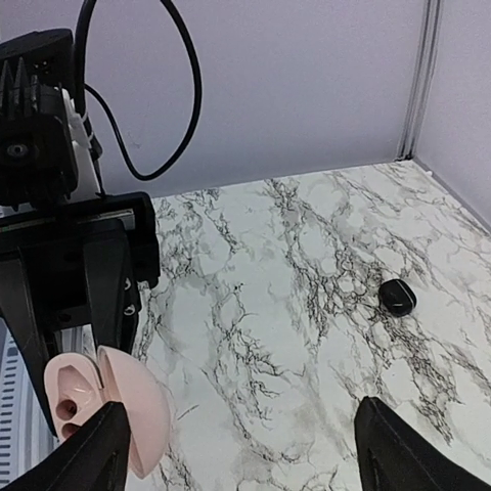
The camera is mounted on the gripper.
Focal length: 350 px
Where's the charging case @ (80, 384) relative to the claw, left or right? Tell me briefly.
Hmm, left.

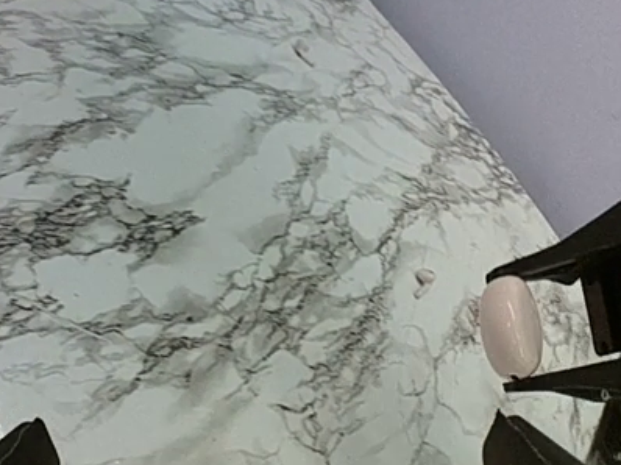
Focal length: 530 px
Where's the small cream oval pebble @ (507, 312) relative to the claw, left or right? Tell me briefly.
Hmm, right.

